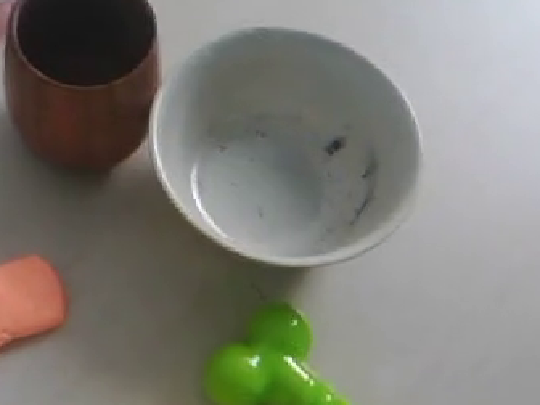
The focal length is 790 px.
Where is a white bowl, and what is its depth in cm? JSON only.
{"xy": [285, 142], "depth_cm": 41.6}
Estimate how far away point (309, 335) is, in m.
0.363
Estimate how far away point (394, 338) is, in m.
0.391
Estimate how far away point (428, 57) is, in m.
0.456
